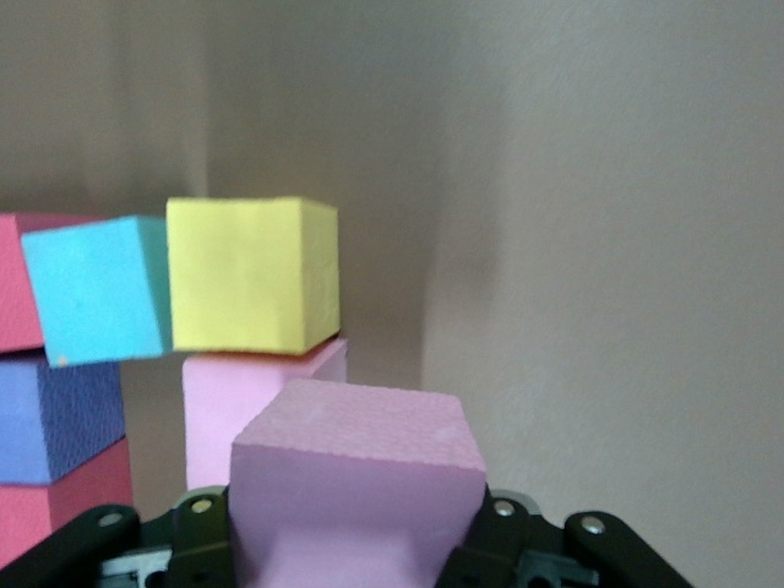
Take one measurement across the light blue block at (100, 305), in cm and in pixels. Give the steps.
Real size ≈ 6.1 cm
Edge pixels: (92, 223), (106, 361)
Size in the image = √((106 − 92)² + (361 − 223)²) = 139 px
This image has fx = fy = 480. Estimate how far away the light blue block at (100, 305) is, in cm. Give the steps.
Depth = focal length × real size ÷ size in the image = 480 × 6.1 ÷ 139 = 21.1 cm
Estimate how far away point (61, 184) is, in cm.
26.7
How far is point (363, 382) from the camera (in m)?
0.257
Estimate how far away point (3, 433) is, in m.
0.222
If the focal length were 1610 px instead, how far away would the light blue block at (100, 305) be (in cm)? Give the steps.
Depth = focal length × real size ÷ size in the image = 1610 × 6.1 ÷ 139 = 70.7 cm
